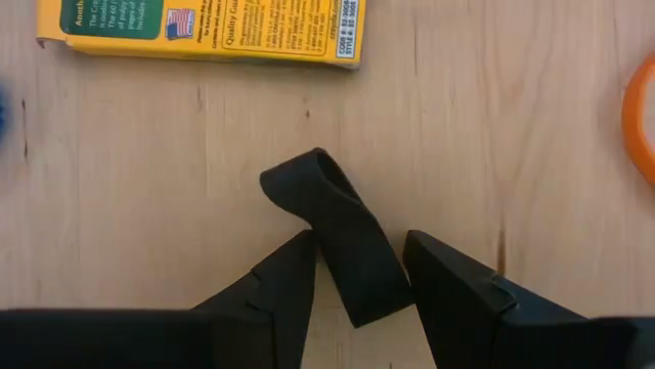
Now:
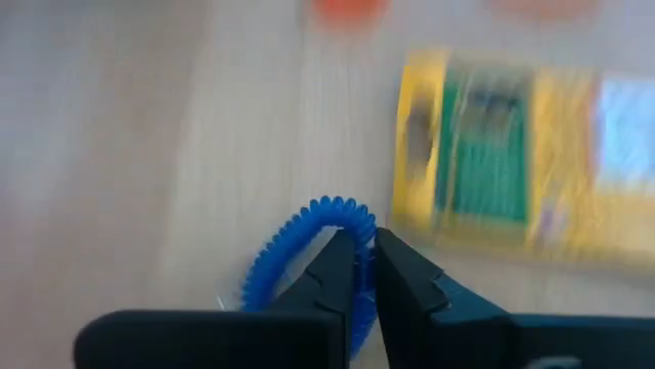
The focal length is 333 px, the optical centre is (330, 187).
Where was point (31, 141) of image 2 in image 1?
out of view
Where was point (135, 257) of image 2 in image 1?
out of view
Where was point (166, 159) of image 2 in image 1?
out of view
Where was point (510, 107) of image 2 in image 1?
out of view
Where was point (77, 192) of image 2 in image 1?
out of view
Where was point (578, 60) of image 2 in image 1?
out of view
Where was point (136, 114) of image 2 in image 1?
out of view
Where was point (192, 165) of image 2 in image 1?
out of view
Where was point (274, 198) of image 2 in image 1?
out of view
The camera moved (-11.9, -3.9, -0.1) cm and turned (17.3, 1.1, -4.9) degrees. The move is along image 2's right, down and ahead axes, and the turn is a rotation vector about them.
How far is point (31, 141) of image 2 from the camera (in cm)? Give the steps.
In image 1: out of view, so can't triangulate
Estimated depth ≈ 14.1 cm
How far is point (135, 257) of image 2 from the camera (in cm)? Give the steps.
In image 1: out of view, so can't triangulate
Estimated depth ≈ 12.3 cm
